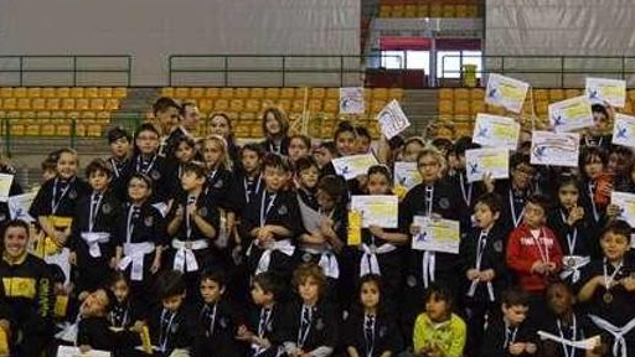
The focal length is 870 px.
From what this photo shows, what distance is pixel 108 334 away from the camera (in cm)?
566

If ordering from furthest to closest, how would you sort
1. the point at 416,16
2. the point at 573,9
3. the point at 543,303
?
the point at 416,16
the point at 573,9
the point at 543,303

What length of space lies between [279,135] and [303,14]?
13.7m

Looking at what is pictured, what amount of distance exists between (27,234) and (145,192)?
0.84 metres

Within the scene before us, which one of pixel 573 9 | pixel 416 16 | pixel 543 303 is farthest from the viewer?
pixel 416 16

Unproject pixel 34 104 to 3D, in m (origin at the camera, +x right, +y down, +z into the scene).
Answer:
(-6.28, -1.65, 19.93)

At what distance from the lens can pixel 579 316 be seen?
5.33 meters

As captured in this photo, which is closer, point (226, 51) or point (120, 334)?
point (120, 334)

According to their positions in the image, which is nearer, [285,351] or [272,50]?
[285,351]

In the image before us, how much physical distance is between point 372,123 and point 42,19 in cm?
884

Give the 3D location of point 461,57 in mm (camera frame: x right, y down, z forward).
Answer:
(3565, -2985, 21296)

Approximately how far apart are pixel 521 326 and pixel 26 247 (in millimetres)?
3334

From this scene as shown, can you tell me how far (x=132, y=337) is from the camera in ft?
18.7

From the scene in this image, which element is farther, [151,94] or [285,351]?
[151,94]

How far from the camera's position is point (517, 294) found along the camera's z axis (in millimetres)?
5243

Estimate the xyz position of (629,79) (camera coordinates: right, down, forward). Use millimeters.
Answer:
(6888, -2176, 18804)

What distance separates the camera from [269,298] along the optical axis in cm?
551

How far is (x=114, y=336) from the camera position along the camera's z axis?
5686mm

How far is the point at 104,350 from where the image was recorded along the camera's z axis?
562 centimetres

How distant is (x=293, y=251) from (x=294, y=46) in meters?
14.9

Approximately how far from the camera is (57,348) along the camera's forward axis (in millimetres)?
5591

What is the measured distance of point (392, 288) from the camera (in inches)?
233

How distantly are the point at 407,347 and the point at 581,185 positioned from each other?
1595 mm
